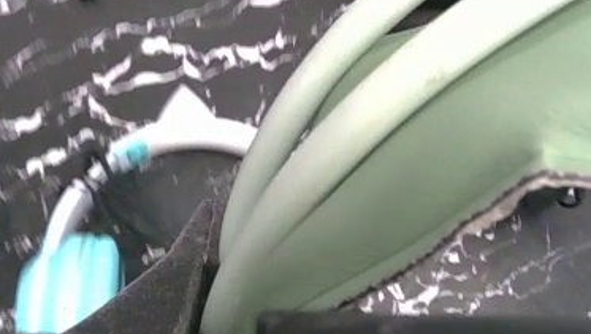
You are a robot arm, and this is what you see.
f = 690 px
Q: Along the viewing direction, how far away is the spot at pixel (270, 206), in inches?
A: About 3.3 inches
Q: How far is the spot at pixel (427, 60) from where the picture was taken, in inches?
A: About 2.8 inches
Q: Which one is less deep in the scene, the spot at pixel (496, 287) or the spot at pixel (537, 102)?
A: The spot at pixel (537, 102)
